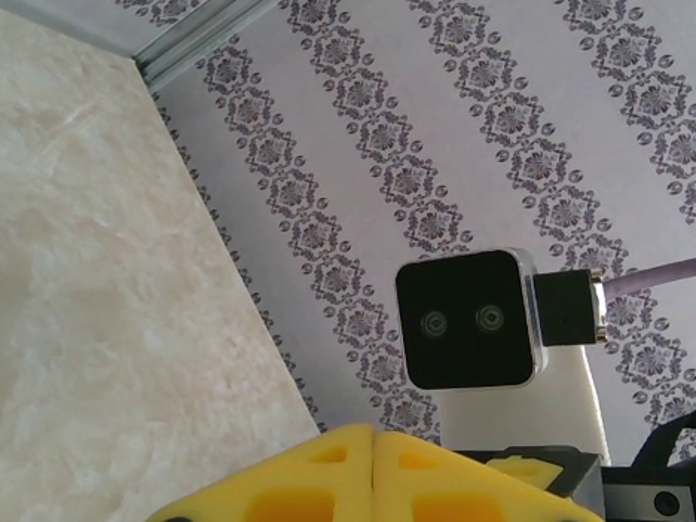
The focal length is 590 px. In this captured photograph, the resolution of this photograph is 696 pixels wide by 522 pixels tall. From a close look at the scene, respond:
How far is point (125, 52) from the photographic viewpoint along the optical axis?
2.363 ft

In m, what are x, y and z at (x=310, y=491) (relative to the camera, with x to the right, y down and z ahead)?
(-0.005, 0.028, 0.073)

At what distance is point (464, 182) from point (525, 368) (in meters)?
0.51

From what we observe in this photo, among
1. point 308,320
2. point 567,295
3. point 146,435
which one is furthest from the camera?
point 308,320

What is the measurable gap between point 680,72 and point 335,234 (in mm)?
414

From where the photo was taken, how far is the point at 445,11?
0.65m

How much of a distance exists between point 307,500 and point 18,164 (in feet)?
1.48

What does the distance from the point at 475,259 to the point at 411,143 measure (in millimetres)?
516

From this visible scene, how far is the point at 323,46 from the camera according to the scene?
70.1cm

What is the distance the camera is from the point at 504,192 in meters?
0.65

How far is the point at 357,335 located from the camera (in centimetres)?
70.4

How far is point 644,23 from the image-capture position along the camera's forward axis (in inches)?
23.27

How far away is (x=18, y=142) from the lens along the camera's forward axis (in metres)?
0.45

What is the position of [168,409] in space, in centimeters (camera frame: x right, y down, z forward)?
(-13.6, 11.3, 45.2)

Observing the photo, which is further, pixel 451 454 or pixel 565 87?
pixel 565 87

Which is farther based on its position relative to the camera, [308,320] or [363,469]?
[308,320]

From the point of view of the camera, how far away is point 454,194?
2.174 feet

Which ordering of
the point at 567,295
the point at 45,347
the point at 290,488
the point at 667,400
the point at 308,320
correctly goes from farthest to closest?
the point at 308,320 > the point at 667,400 > the point at 45,347 > the point at 567,295 > the point at 290,488

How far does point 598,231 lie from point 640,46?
7.81 inches

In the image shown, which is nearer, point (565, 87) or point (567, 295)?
point (567, 295)

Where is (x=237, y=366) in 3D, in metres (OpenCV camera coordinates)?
(-0.104, 0.100, 0.562)

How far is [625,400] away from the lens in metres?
0.62

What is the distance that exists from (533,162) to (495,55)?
127 millimetres
